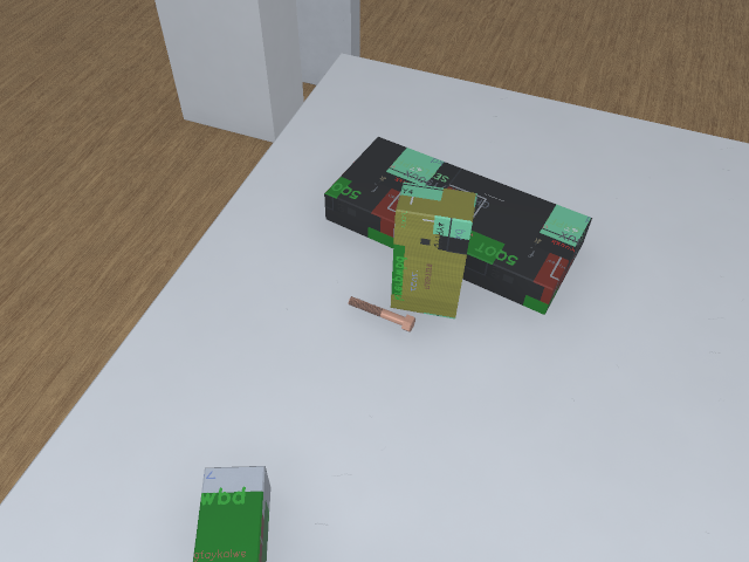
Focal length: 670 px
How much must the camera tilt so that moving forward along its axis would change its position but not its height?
Roughly 50 degrees

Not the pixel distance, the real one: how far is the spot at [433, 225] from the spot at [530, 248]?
Roughly 9.3 centimeters

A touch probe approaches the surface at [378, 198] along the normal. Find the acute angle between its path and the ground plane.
Roughly 90 degrees

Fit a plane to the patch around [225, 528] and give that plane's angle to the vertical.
Roughly 90 degrees

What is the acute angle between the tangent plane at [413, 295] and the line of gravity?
Roughly 0 degrees

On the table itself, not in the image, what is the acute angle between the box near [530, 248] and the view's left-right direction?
Roughly 31 degrees

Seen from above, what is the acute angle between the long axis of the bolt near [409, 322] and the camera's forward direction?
Roughly 65 degrees

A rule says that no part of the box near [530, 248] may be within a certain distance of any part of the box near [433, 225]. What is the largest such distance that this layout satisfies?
Roughly 0.9 centimeters

